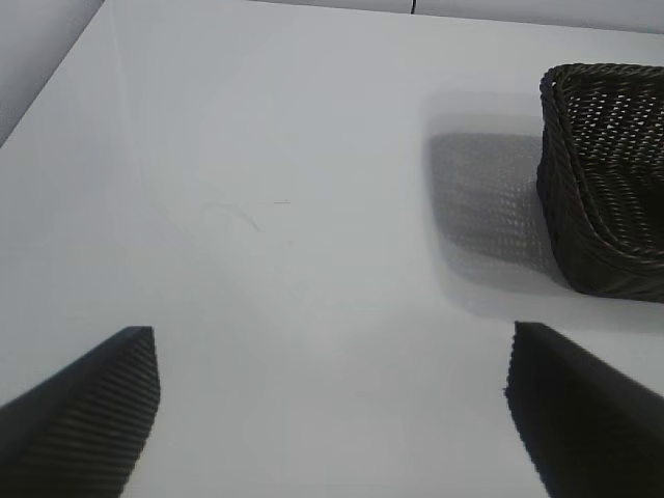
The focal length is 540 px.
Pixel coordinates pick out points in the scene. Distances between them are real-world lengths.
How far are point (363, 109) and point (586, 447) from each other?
471mm

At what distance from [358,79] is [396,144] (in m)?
0.102

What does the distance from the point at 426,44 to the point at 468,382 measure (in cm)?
40.1

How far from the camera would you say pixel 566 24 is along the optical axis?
675 millimetres

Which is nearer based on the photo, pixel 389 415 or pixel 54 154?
pixel 389 415

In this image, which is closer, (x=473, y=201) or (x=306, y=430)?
(x=306, y=430)

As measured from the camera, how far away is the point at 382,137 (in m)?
0.512

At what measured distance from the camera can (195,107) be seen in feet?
1.708

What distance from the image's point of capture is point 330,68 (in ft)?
1.875

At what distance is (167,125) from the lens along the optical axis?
50.3cm

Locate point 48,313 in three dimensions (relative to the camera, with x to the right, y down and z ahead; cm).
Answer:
(-20.0, 5.4, 37.2)

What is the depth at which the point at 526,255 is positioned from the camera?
0.435 metres

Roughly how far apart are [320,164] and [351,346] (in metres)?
0.182

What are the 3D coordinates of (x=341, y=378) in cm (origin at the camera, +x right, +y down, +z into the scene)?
(0.2, 9.5, 35.9)

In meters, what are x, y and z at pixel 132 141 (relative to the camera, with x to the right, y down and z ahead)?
(-0.186, -0.085, 0.486)

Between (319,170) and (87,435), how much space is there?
0.401 m

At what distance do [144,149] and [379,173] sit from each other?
0.691 ft

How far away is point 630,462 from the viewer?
81 mm

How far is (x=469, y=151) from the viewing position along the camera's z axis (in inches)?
19.94

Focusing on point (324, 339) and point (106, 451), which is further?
point (324, 339)

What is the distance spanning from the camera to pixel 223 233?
428 millimetres

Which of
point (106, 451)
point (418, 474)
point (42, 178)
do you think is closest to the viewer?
point (106, 451)

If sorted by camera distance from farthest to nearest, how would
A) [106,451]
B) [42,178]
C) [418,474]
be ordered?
[42,178]
[418,474]
[106,451]
